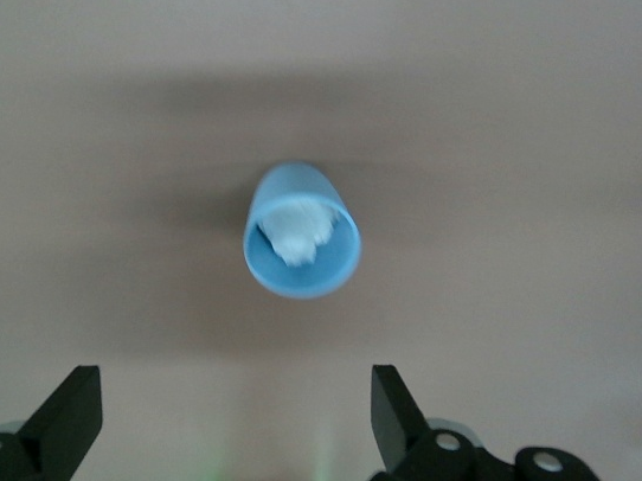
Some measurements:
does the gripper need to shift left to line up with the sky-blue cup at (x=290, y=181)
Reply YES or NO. NO
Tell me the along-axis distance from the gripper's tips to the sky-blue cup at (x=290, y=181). ~190 mm
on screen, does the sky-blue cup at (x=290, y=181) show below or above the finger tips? above
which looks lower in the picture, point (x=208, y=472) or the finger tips point (x=208, y=472)
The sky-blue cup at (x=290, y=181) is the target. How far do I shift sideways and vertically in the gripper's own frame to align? right: 28 mm / up: 61 mm
